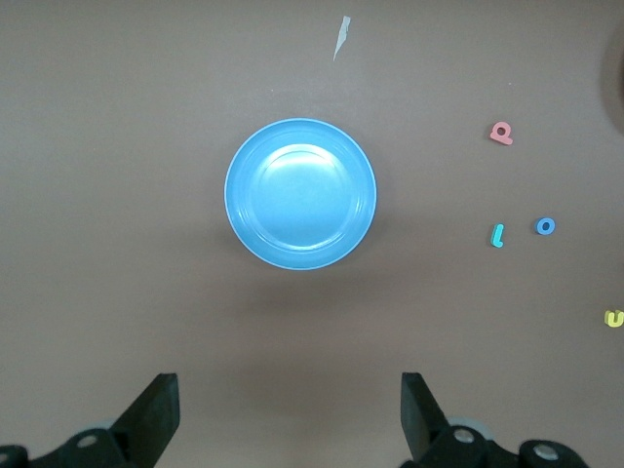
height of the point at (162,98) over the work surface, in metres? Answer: Relative to the work surface, the height of the point at (162,98) is 0.000 meters.
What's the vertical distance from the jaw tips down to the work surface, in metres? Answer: The fingertips are 0.368 meters off the work surface.
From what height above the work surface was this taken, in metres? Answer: The camera is 0.517 meters above the work surface.
